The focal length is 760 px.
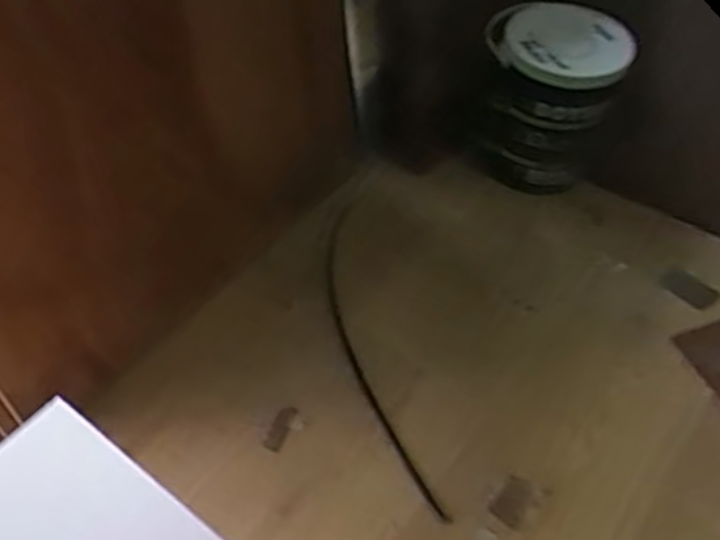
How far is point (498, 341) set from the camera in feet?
3.199

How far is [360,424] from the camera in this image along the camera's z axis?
2.935 feet

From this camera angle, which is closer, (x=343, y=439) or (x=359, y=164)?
(x=343, y=439)

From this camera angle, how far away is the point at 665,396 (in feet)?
3.019

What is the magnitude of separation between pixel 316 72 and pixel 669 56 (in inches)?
18.35

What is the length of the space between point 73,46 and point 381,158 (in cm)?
54.3

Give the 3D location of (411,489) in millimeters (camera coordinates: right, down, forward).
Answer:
(58, 245, 840)

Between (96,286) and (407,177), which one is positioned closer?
(96,286)

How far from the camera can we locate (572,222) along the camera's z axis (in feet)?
3.734

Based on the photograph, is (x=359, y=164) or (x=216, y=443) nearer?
(x=216, y=443)

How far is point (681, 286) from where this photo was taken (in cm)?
102.3

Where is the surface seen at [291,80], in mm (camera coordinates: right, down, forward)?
(-98, -271, 1085)

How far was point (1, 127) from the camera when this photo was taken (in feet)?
2.273

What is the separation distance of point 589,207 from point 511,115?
0.207 m

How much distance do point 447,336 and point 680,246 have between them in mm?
388

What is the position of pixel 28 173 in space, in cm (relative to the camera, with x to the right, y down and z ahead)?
(-32.0, -9.3, 72.5)

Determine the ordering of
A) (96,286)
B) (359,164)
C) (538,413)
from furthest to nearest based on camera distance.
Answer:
(359,164) > (538,413) > (96,286)

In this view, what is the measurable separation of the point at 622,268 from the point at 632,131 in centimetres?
19.3

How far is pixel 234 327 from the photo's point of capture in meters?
0.939

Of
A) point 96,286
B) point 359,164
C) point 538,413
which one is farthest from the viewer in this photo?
point 359,164

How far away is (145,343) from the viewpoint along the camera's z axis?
88.8 centimetres

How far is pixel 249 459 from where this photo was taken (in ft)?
2.776

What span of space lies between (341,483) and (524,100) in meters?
0.566
